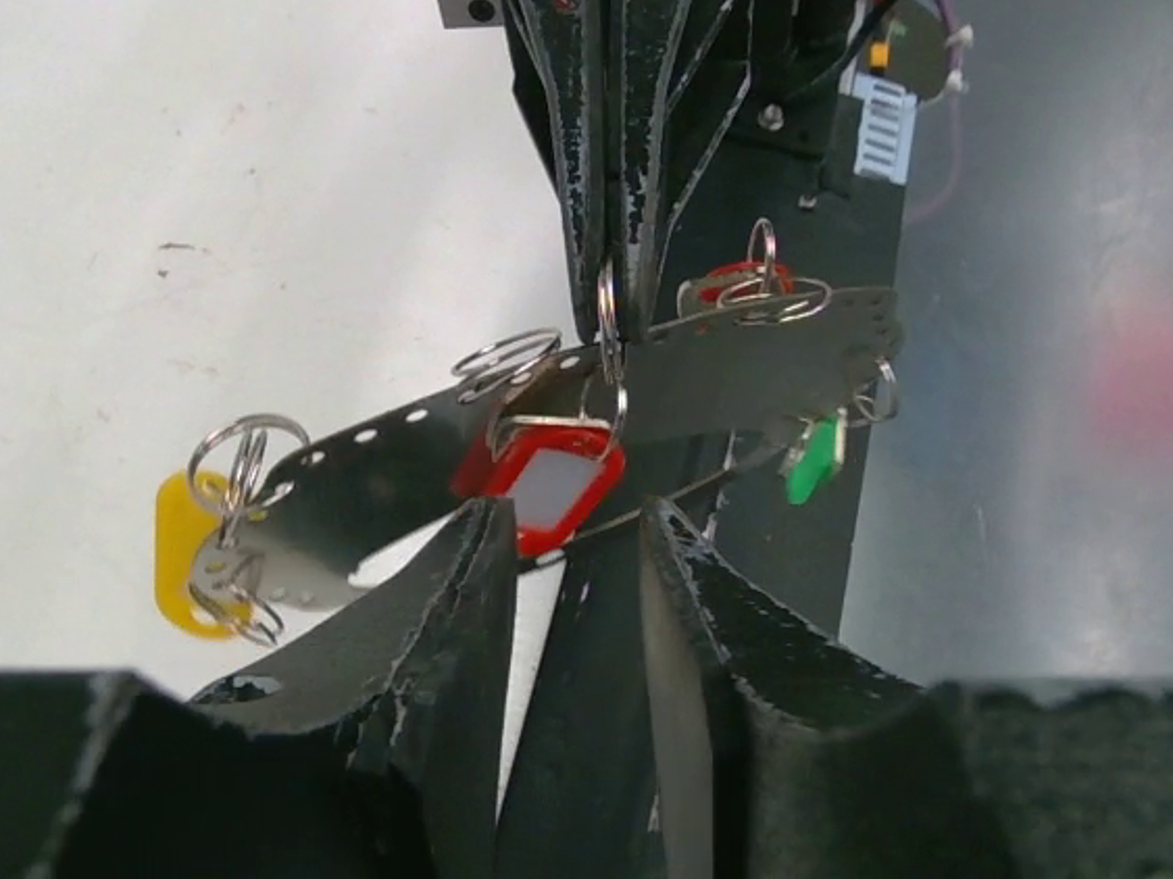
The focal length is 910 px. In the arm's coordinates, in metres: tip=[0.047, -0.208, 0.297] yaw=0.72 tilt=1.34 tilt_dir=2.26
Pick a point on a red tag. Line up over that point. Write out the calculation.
Red tag: at (557, 469)
Spot straight below the gripper: (570, 536)
Offset right in the picture ≈ -0.003 m
Offset up in the picture ≈ 0.009 m
Picture right, in the arm's axes = (cos(yaw), sin(yaw)) = (cos(0.72), sin(0.72)) = (0.752, 0.659)
Picture up, in the arm's axes = (-sin(yaw), cos(yaw)) = (-0.659, 0.752)
Move = offset right × picture right + offset up × picture up = -0.003 × (0.752, 0.659) + 0.009 × (-0.659, 0.752) = (-0.008, 0.005) m
Goal = tip + move = (0.047, -0.208) + (-0.008, 0.005) = (0.039, -0.203) m
Distance to move = √((-0.008)² + 0.005²) = 0.009 m
Lined up already (within 0.02 m)? 0.009 < 0.02, so yes
